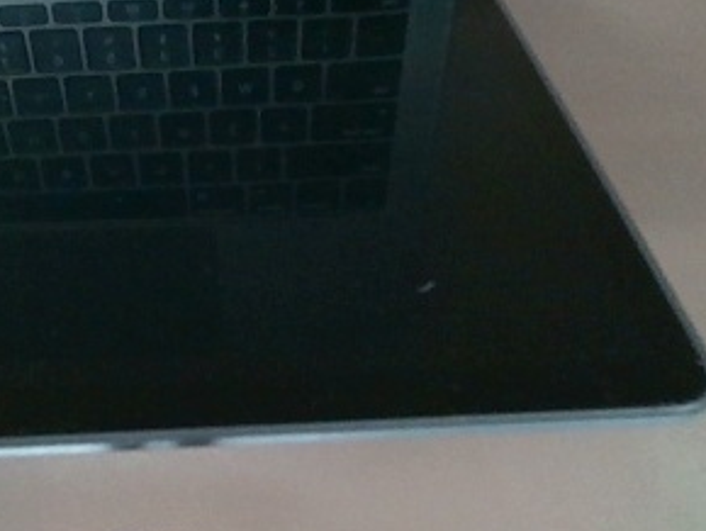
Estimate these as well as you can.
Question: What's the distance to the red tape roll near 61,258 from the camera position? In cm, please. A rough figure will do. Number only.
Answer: not in this picture

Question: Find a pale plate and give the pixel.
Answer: not in this picture

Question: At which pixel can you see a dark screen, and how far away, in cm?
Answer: 49,188, 20 centimeters

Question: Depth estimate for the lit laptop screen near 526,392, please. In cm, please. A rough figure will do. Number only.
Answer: no lit laptop screen in this image

